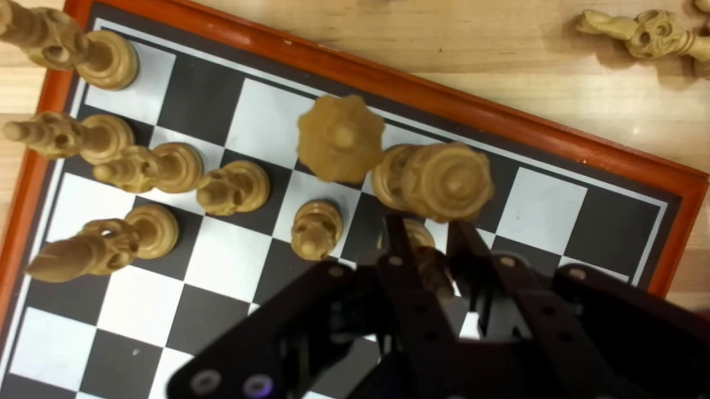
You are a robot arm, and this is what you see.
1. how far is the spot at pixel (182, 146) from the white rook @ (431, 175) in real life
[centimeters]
approx 14.7 cm
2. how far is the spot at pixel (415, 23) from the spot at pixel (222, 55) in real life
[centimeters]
approx 11.1 cm
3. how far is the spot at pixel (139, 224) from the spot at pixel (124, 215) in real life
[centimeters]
approx 2.2 cm
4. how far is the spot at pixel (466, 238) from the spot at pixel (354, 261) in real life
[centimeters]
approx 9.5 cm
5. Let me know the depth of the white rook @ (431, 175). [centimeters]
Roughly 12.6 cm.
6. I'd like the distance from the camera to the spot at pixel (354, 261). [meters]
0.230 m from the camera.
